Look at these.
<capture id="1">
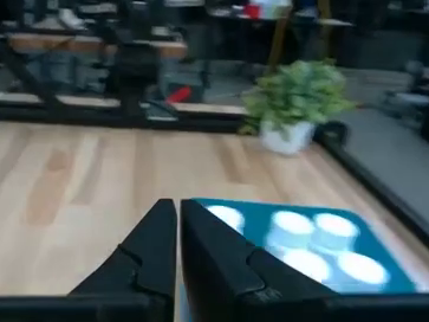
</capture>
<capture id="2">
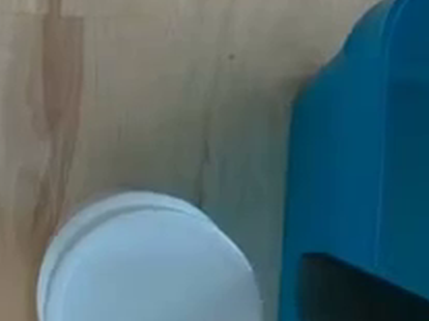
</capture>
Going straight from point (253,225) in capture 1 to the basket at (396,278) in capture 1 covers 140 mm.
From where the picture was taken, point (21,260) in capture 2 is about 174 mm away.
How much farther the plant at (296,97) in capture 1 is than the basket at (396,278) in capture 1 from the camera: 302 mm.
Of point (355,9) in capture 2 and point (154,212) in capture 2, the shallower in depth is point (154,212) in capture 2.
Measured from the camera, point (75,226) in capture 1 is 442 mm away.
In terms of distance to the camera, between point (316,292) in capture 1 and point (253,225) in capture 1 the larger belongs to point (253,225) in capture 1.
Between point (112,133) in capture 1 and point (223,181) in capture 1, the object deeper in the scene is point (112,133) in capture 1.
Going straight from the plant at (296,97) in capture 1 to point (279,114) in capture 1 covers 37 mm.
